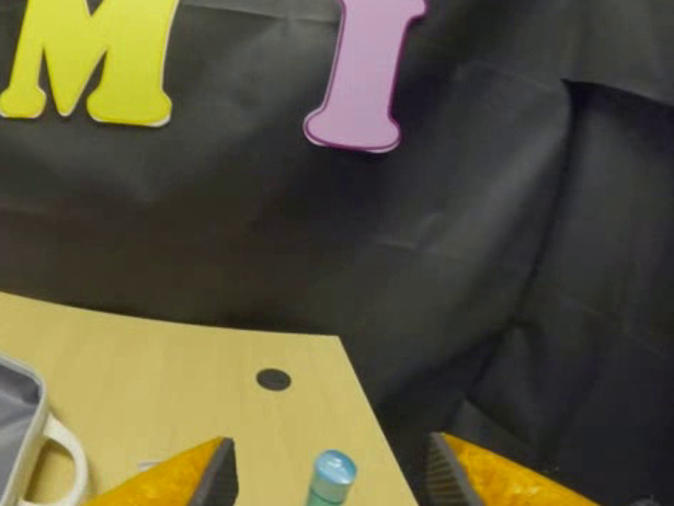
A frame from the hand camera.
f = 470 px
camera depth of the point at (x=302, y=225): 82.6 centimeters
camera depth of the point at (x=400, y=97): 78.6 centimeters
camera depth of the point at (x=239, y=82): 71.2 centimeters
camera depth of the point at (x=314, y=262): 85.8 centimeters
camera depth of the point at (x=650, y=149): 75.0 centimeters
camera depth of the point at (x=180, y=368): 69.7 centimeters
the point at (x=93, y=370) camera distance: 62.7 centimeters
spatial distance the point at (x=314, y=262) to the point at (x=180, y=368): 32.3 centimeters
